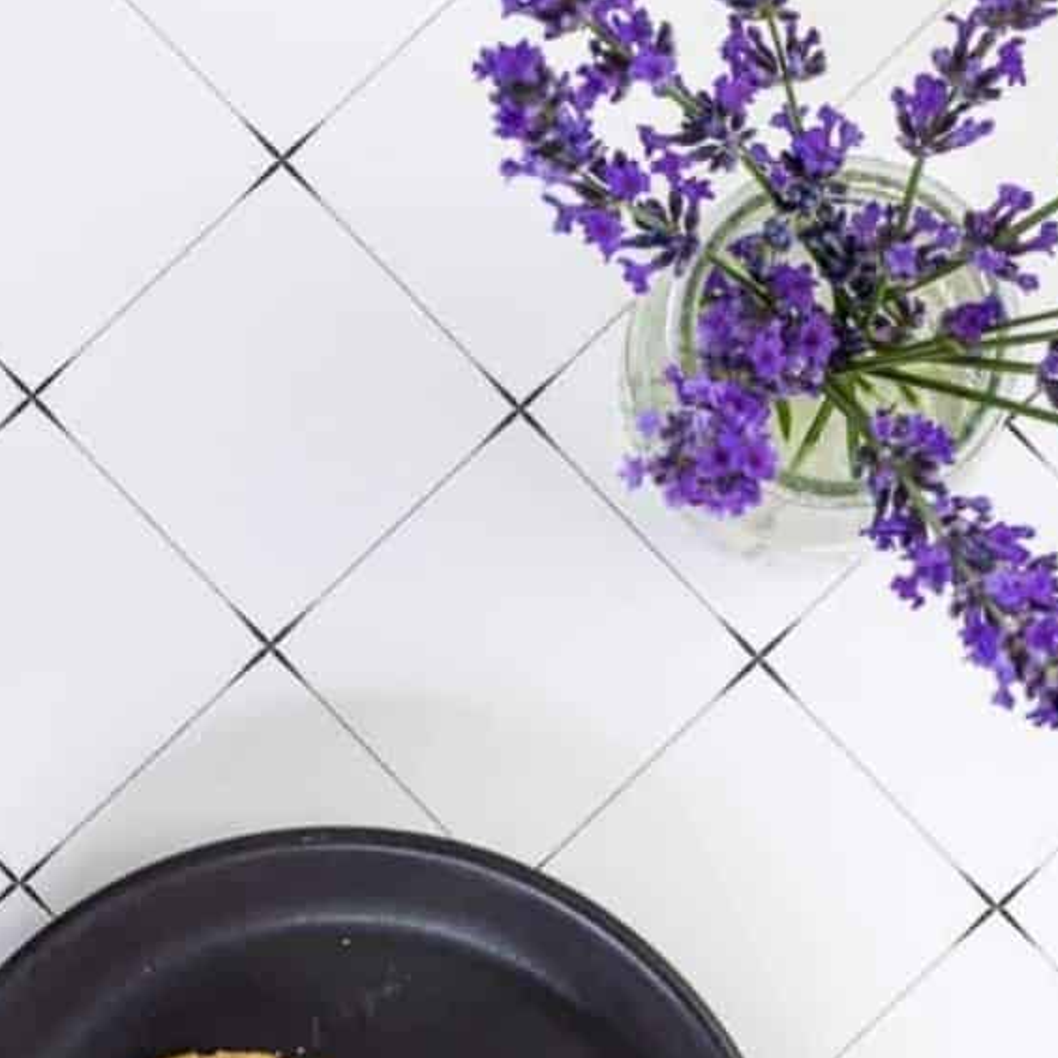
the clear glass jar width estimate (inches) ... 2.5
